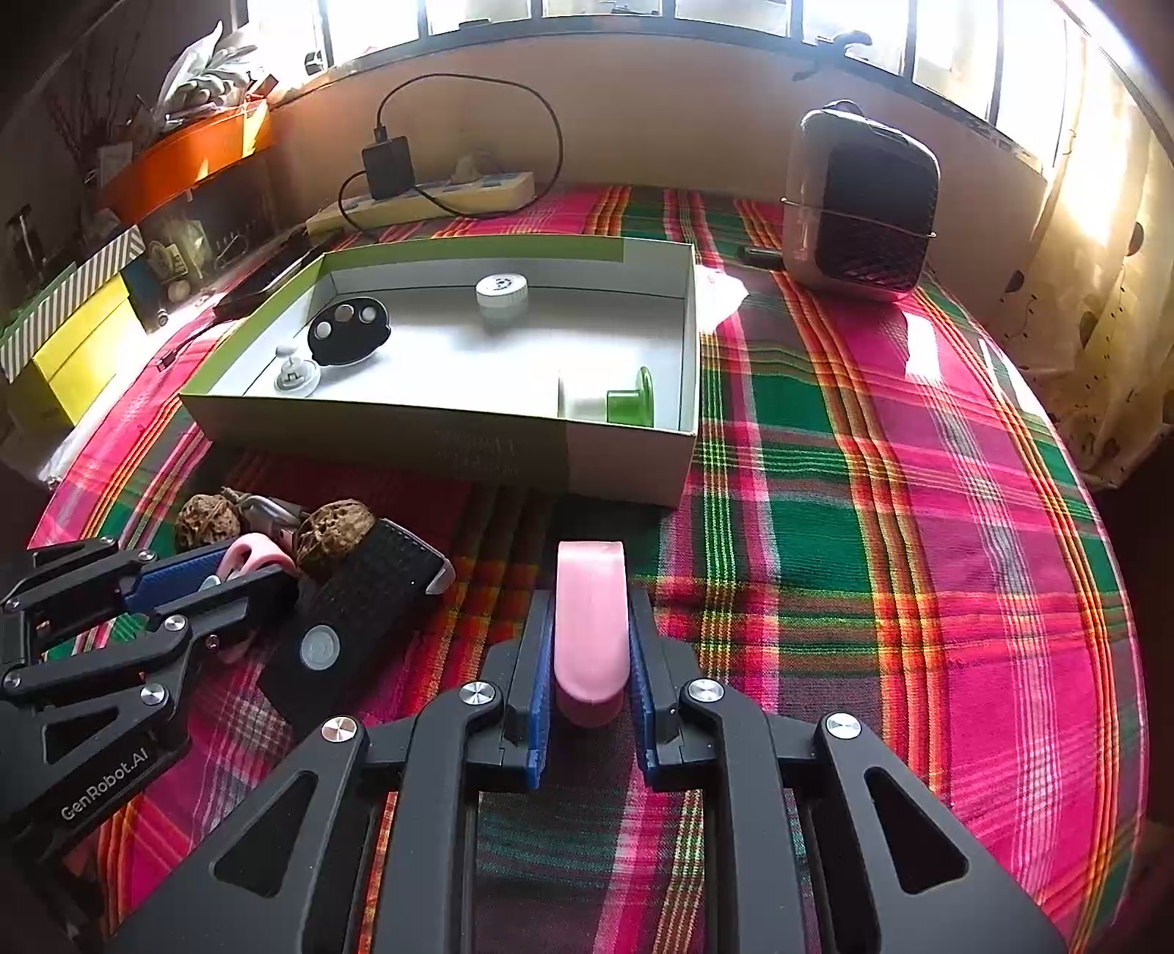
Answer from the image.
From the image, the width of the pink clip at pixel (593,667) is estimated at 17 mm.
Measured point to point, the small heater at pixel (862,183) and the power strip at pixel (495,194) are 313 mm apart.
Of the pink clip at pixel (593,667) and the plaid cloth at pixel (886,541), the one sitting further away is the plaid cloth.
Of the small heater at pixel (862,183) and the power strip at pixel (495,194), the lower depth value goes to the small heater.
